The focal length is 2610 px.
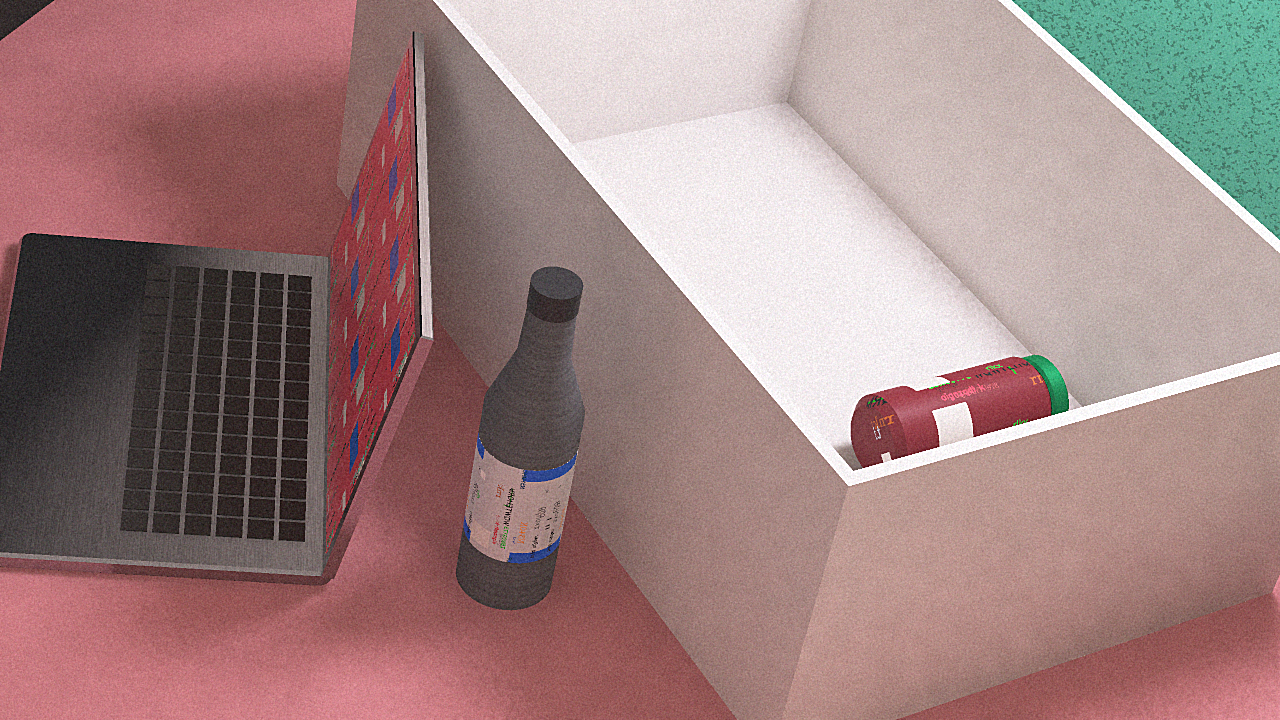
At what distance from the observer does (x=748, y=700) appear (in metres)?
1.537

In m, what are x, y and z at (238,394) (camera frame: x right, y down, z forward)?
(-0.260, 0.022, 1.687)

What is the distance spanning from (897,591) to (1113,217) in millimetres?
402

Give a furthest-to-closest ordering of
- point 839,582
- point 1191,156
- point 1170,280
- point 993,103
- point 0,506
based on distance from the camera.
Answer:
point 1191,156 → point 993,103 → point 1170,280 → point 0,506 → point 839,582

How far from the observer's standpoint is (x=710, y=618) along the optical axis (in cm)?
155.6

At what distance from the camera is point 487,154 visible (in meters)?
1.682

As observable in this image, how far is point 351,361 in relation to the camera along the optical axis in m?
1.640

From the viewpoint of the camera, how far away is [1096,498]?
1533 millimetres

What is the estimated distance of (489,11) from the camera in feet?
6.108

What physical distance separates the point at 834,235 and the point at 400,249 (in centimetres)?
47.7

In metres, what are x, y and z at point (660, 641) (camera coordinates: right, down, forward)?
(0.013, 0.172, 1.594)

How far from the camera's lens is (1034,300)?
1861mm

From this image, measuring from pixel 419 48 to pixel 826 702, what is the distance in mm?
504

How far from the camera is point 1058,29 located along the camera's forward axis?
2368mm

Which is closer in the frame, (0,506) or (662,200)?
(0,506)

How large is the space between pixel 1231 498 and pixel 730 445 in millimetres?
339

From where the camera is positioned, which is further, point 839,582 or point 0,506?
point 0,506
